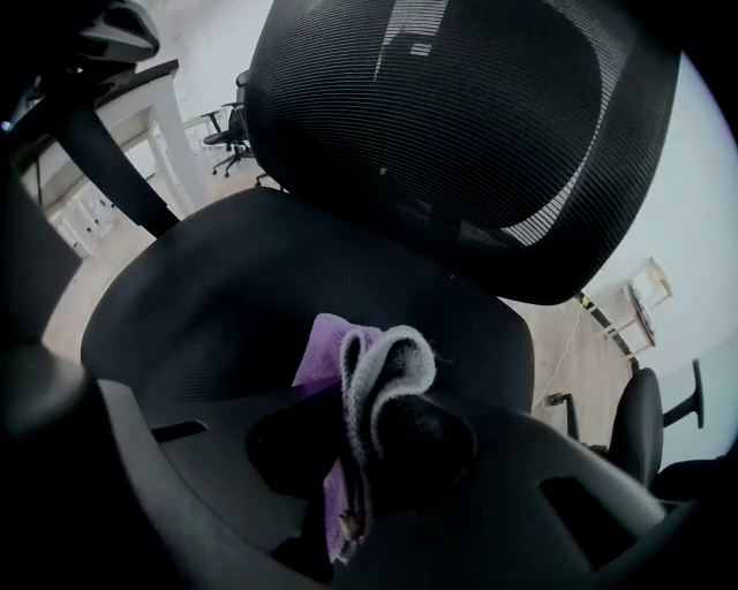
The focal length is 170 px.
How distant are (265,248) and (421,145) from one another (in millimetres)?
189

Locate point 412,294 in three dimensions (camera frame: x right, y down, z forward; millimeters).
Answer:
(40, 1, 167)

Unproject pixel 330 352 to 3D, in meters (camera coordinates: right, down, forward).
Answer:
(-0.029, 0.042, 0.118)

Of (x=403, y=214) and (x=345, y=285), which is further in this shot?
(x=403, y=214)

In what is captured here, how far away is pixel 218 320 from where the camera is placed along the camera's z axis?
0.407ft

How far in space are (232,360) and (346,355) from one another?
9.6cm

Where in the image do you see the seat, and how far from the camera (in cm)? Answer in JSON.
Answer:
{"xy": [254, 300], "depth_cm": 14.1}

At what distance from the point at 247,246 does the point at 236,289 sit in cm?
6.3

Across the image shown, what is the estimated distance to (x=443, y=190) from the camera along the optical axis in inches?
5.62

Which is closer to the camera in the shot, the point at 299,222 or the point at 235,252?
the point at 235,252

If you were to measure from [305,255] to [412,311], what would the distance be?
12.7 cm

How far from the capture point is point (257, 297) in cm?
14.3

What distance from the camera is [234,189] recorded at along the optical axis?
44.06 inches

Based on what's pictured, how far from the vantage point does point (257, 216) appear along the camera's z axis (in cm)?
20.8

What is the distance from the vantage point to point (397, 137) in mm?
123

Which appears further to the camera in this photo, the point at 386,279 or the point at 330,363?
the point at 386,279

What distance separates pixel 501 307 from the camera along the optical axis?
17.0cm

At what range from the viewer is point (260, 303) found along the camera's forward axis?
141 mm

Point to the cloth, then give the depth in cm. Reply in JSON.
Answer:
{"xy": [364, 380], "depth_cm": 8.2}
